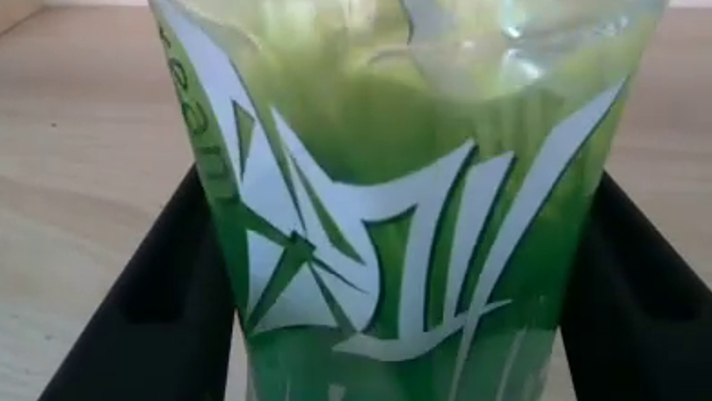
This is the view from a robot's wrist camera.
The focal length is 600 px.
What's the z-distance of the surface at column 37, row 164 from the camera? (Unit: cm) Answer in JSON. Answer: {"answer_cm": 30.1}
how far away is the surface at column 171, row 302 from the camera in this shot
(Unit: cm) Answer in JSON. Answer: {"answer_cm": 8.8}
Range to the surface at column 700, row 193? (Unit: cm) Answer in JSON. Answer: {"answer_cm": 23.0}
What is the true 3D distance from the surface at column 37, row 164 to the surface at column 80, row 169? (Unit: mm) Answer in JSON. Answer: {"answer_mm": 29}
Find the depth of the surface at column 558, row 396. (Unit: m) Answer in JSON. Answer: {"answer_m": 0.181}
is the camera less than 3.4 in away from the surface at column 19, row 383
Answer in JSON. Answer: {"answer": false}
